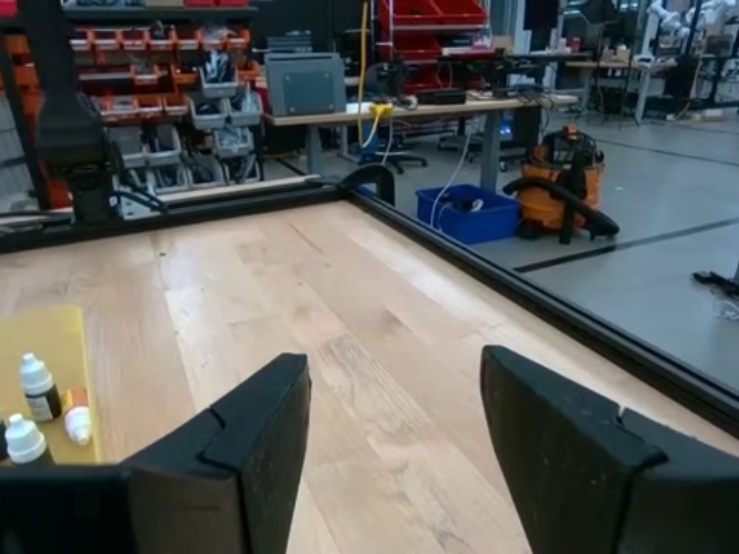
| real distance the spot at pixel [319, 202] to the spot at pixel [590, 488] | 0.7 m |
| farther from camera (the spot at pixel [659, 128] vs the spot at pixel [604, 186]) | The spot at pixel [659, 128] |
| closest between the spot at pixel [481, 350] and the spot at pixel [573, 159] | The spot at pixel [481, 350] |
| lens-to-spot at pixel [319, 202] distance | 0.8 m |
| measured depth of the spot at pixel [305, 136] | 2.6 m |
